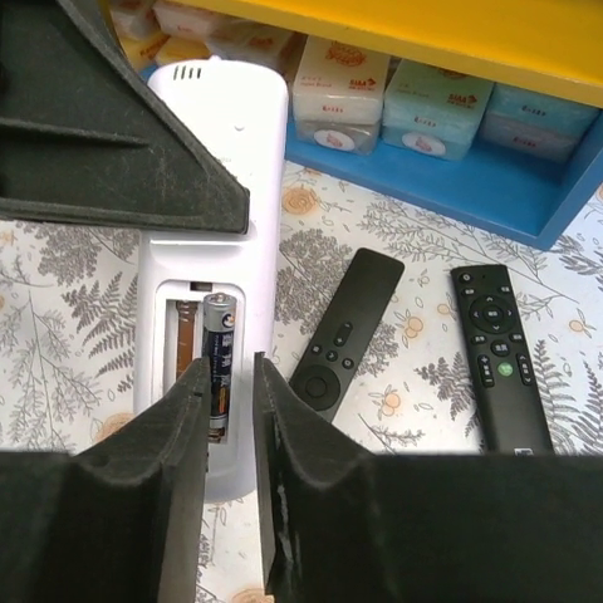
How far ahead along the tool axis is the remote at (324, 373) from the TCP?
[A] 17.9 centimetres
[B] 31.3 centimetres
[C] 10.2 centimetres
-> C
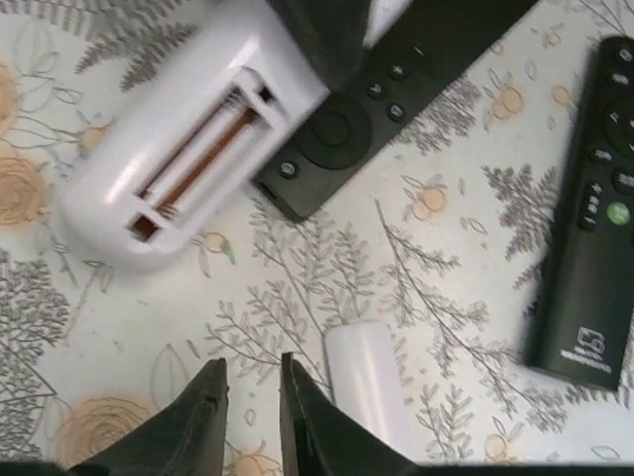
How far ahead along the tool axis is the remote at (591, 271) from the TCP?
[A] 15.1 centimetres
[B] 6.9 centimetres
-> B
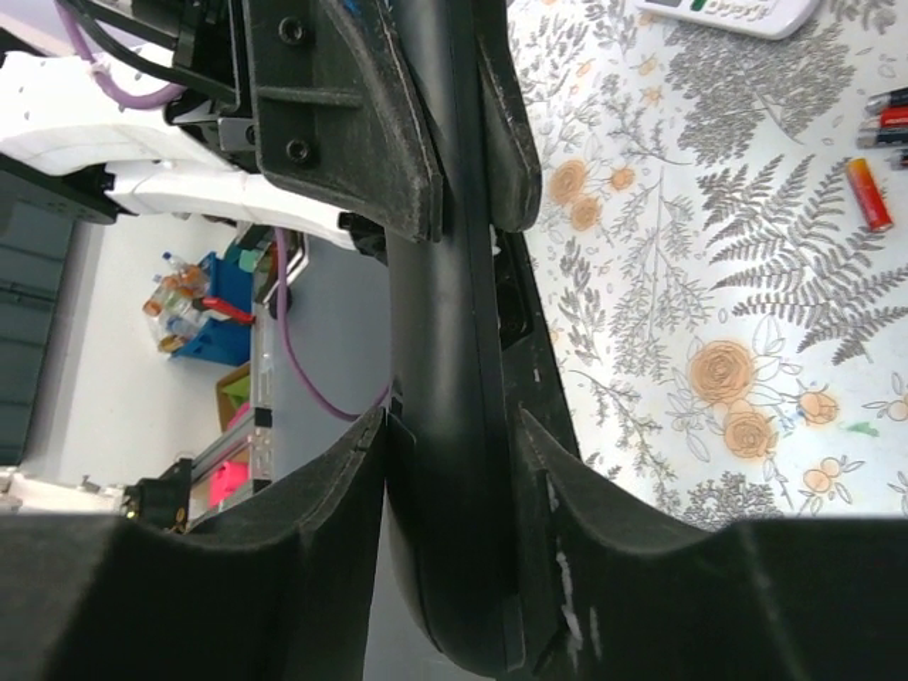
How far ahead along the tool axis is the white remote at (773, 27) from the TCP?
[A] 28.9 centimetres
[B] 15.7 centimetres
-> A
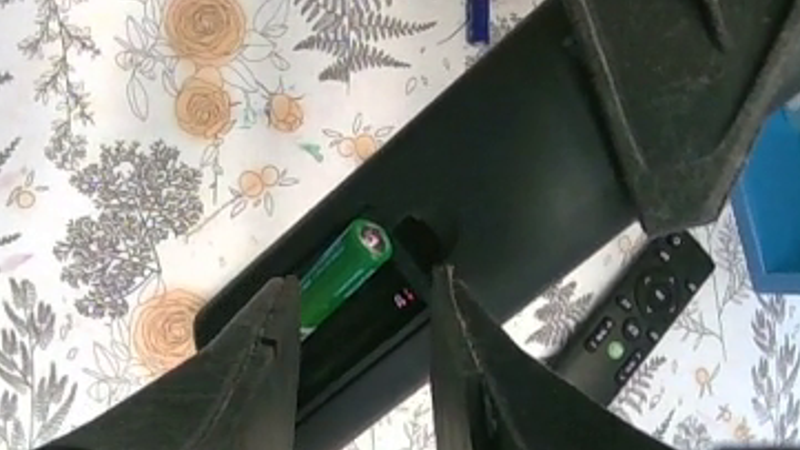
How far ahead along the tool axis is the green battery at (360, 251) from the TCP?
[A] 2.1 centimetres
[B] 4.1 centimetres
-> A
